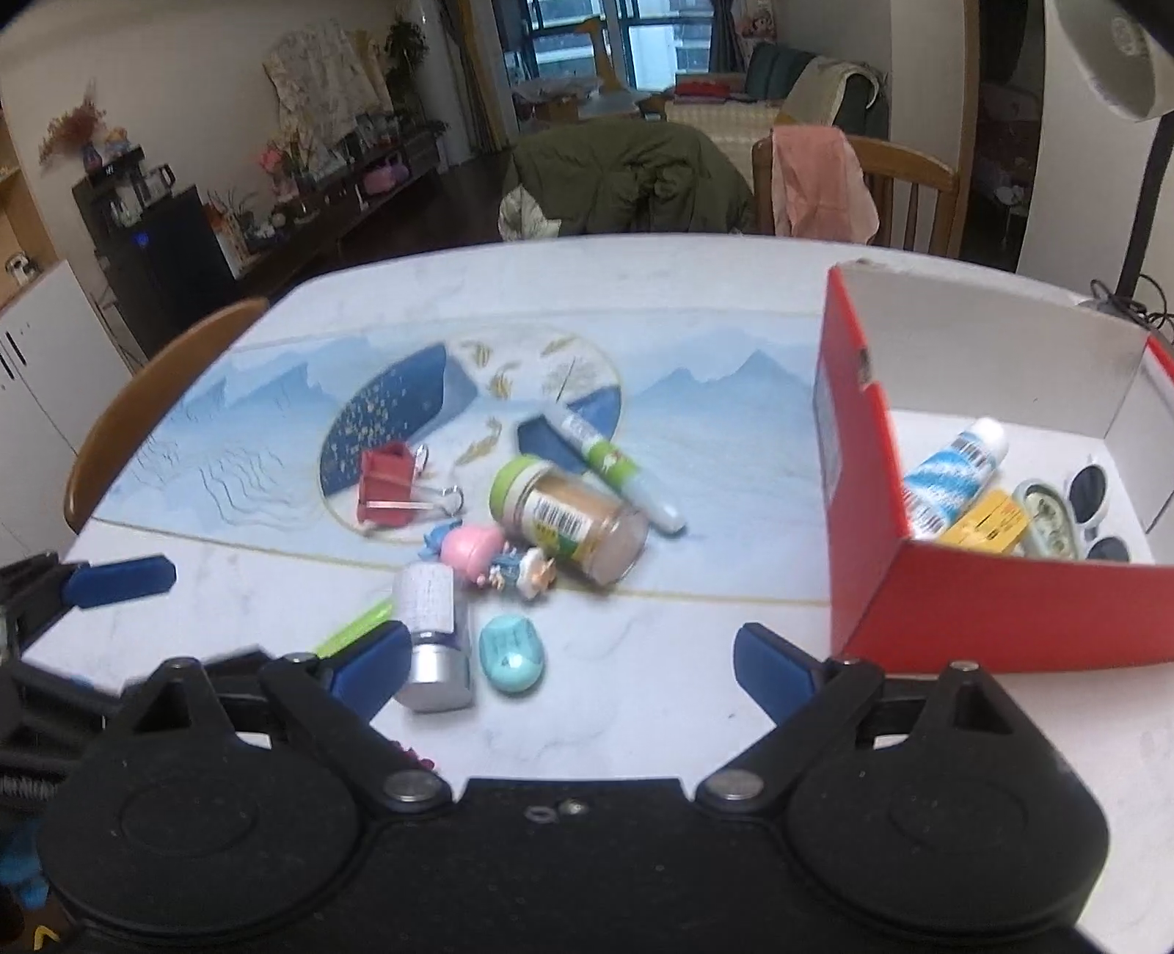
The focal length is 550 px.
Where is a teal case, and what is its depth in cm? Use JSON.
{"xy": [512, 654], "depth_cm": 25.0}
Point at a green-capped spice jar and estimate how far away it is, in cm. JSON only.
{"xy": [569, 519], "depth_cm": 27.2}
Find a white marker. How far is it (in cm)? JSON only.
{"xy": [617, 470], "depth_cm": 32.4}
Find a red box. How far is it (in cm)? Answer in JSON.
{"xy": [976, 610], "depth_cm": 17.2}
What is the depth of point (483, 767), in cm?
23.4
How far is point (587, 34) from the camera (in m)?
3.270
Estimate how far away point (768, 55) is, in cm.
252.0
